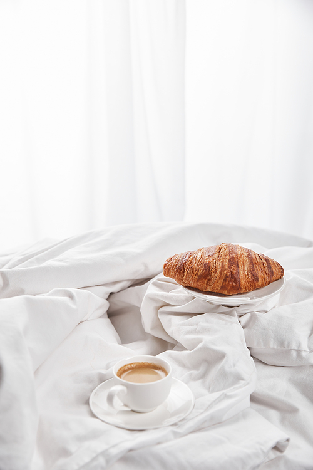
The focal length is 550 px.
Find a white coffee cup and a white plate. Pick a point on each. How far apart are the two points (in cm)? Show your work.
White coffee cup: at (137, 384), depth: about 58.0 cm
White plate: at (240, 297), depth: about 73.4 cm
Gap across the image: about 15.1 cm
Depth gap = 73.4 - 58.0 = 15.4 cm
Distance = sqrt(gap across the image^2 + depth gap^2) = sqrt(15.1^2 + 15.4^2) = 21.6 cm
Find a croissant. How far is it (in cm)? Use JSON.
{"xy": [223, 269], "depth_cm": 73.9}
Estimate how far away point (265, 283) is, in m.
0.756
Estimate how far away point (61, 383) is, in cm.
67.1
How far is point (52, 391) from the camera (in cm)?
66.1
